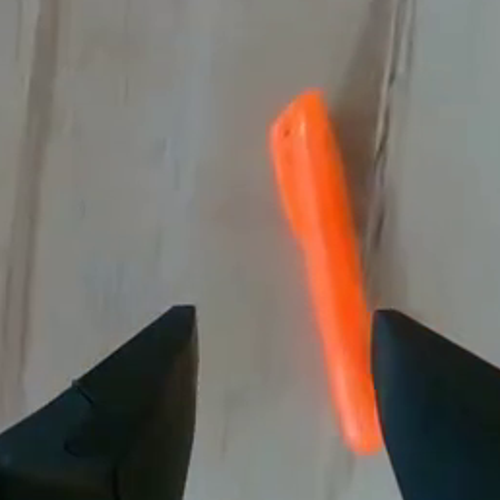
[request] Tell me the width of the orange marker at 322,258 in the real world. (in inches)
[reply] Around 0.5in across.
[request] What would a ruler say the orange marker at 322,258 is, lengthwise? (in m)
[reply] Estimated 0.081m.
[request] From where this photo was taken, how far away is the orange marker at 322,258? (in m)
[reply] Its depth is about 0.136m.
